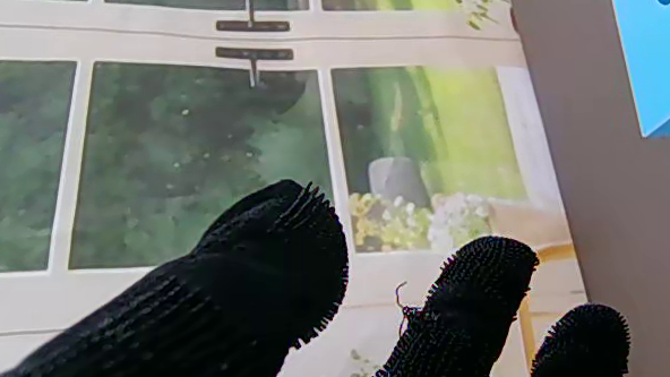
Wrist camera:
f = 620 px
Question: Which is closest to the camera between the spot at (187,68) and the spot at (654,26)?
a. the spot at (654,26)
b. the spot at (187,68)
Answer: a.

Question: Which is closest to the camera between the spot at (492,33) and the spot at (600,267)?
a. the spot at (600,267)
b. the spot at (492,33)
Answer: a.

Question: Which is closest to the camera between the spot at (595,161) and the spot at (157,121)?
a. the spot at (595,161)
b. the spot at (157,121)
Answer: a.

Question: How far do you reckon the spot at (654,26) is from the spot at (600,267)?
a. 0.125 metres
b. 0.256 metres
Answer: b.

